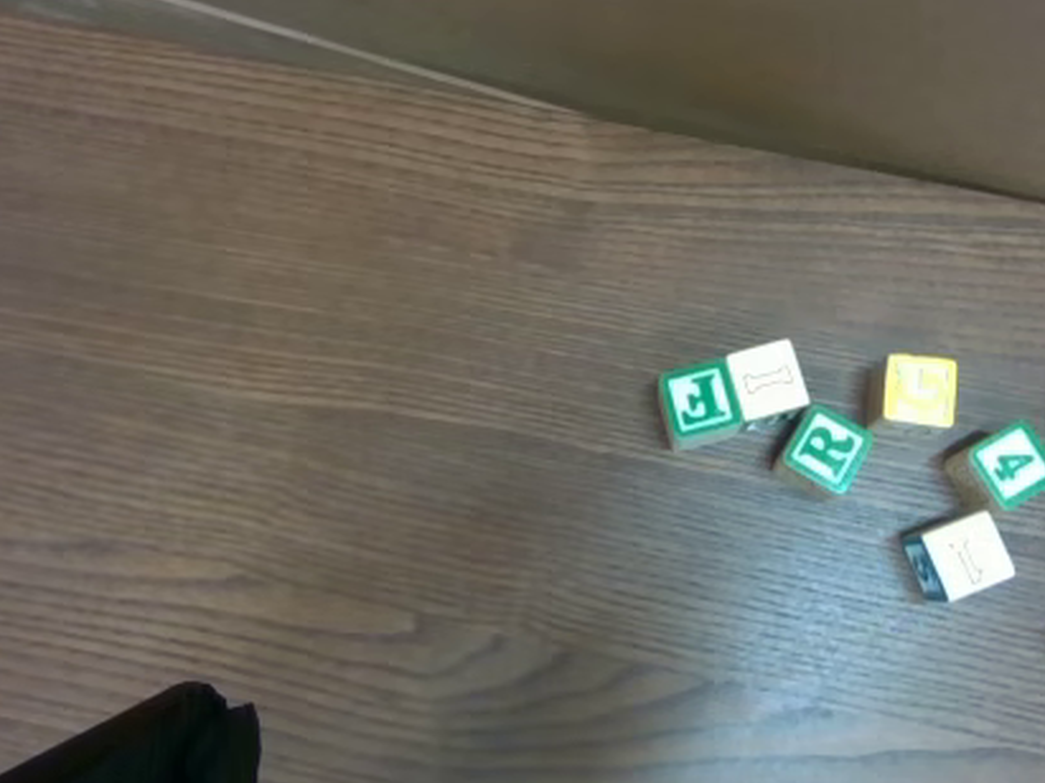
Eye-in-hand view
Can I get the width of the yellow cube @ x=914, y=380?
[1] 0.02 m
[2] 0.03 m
[2]
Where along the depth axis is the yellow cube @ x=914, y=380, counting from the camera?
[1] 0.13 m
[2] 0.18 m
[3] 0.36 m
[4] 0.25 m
[3]
